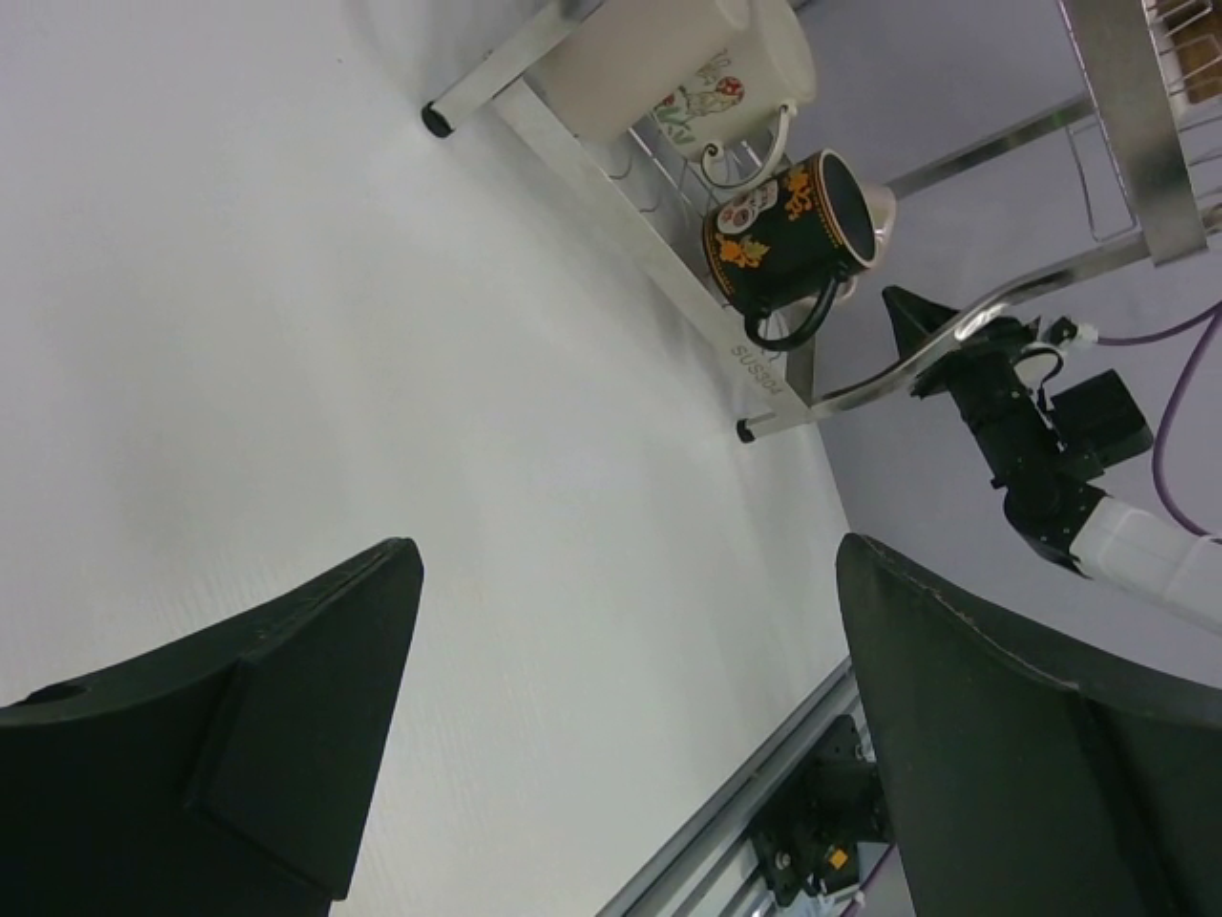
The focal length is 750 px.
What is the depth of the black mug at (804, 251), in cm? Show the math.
Real span ≈ 13.8 cm
Edge pixels: (726, 295), (870, 215)
Span in the image = sqrt((870 - 726)^2 + (295 - 215)^2) = 165 px
Depth = focal length * real span / span in the image = 750 * 13.8 / 165 = 62.7 cm
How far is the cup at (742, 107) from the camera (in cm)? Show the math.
Real span ≈ 13.1 cm
Edge pixels: (693, 161), (805, 40)
Span in the image = sqrt((805 - 693)^2 + (161 - 40)^2) = 165 px
Depth = focal length * real span / span in the image = 750 * 13.1 / 165 = 59.5 cm
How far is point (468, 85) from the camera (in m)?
0.47
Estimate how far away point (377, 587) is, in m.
0.13
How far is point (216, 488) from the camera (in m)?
0.34
